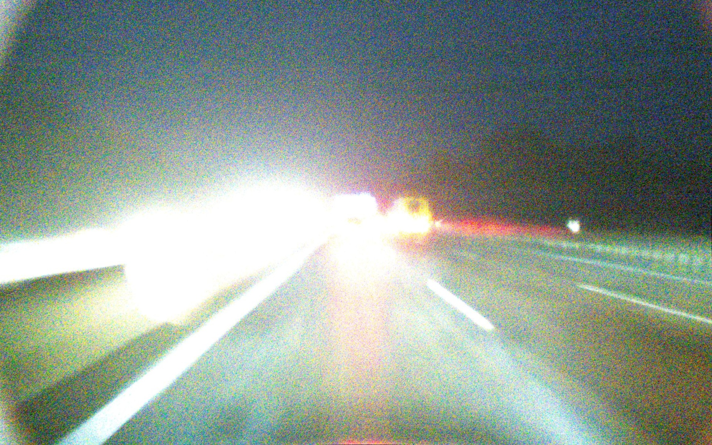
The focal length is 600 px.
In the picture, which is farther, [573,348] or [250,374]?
[573,348]

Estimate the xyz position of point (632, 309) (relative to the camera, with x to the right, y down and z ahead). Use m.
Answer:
(4.90, 1.56, 10.87)

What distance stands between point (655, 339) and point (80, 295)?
283 inches

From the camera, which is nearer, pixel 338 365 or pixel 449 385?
pixel 449 385

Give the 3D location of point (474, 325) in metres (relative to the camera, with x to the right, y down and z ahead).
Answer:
(1.66, 1.51, 8.86)

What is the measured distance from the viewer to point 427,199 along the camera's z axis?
2749 inches

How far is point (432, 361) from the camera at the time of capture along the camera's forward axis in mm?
6610

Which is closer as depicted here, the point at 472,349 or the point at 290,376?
the point at 290,376

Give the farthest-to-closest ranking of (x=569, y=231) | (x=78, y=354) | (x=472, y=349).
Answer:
(x=569, y=231) > (x=472, y=349) > (x=78, y=354)

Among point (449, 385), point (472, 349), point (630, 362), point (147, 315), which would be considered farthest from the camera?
point (147, 315)

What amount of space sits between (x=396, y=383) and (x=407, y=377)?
186mm

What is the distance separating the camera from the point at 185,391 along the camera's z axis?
5.42 meters

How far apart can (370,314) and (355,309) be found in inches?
29.0

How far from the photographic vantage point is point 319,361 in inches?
257

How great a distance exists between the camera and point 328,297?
11.5m

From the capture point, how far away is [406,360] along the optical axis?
6.67 metres

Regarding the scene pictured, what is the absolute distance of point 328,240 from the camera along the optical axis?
28937mm

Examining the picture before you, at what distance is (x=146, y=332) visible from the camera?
793 cm

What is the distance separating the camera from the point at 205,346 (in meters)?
7.29

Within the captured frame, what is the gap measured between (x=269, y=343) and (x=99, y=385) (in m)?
2.35

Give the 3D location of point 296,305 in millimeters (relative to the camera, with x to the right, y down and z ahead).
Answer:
(-1174, 1472, 10688)

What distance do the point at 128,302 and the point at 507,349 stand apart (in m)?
4.86

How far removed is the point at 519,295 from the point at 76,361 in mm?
9018
